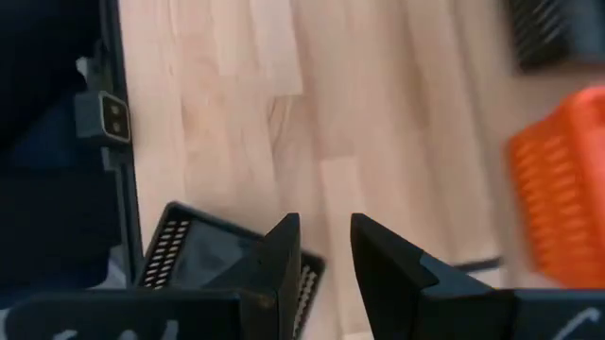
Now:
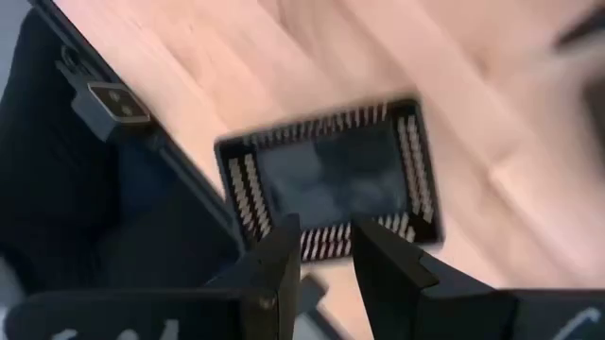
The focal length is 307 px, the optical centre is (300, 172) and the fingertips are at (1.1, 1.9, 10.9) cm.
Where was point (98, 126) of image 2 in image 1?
[84, 124]
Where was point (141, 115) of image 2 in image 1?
[124, 137]
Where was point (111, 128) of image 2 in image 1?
[93, 134]
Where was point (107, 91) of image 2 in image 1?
[111, 103]
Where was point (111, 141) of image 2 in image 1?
[84, 140]
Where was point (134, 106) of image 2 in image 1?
[124, 126]
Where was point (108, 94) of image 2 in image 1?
[110, 106]
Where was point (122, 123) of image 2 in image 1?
[106, 135]
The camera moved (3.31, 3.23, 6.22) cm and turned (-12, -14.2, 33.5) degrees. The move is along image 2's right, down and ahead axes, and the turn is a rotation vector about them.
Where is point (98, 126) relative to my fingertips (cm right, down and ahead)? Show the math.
In image 1: (84, 124)
Lens distortion: small
With the camera's turn undone = (84, 124) rotated by (12, 14.2, -33.5) degrees = (169, 165)
Shift in x = 169 − 98 = 71 px
Pixels from centre = 169 − 300 = -131 px
Depth = (focal length × move right − pixels from centre × move ahead) ÷ shift = (307 × 3.31 − (-131) × 6.22) ÷ 71 = (1016.17 − (-814.82)) ÷ 71 = 1830.99 ÷ 71 = 25.8 cm
Right of the camera ≈ -17.1 cm
Down from the camera ≈ -3.9 cm
Offset = (right, down, depth) − fingertips = (-17.1, -3.9, 25.8) − (1.1, 1.9, 10.9) = (-18.2, -5.8, 14.9) cm
Would the fingertips close on that exact spot? no
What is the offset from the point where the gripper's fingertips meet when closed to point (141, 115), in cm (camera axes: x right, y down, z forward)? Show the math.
In image 1: (124, 137)
Lens distortion: small
With the camera's turn undone = (124, 137) rotated by (12, 14.2, -33.5) degrees = (201, 155)
Shift in x = 201 − 141 = 60 px
Pixels from centre = 201 − 300 = -99 px
Depth = (focal length × move right − pixels from centre × move ahead) ÷ shift = (307 × 3.31 − (-99) × 6.22) ÷ 60 = (1016.17 − (-615.78)) ÷ 60 = 1631.95 ÷ 60 = 27.2 cm
Right of the camera = (x − centre x) × depth ÷ focal length = (141 − 300) × 27.2 ÷ 307 = -14.1 cm
Down from the camera = (y − centre y) × depth ÷ focal length = (115 − 172) × 27.2 ÷ 307 = -5.1 cm
Offset = (right, down, depth) − fingertips = (-14.1, -5.1, 27.2) − (1.1, 1.9, 10.9) = (-15.2, -7.0, 16.3) cm
Would the fingertips close on that exact spot? no
